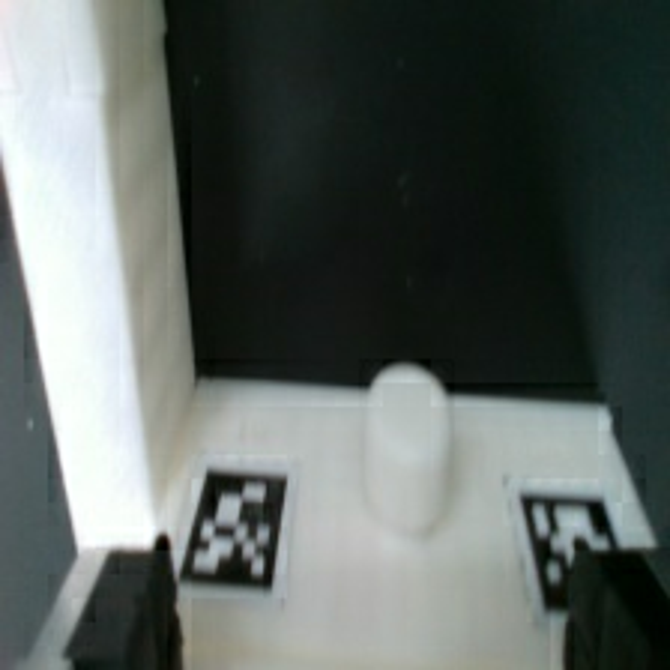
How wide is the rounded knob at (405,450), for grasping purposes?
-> 1.8 centimeters
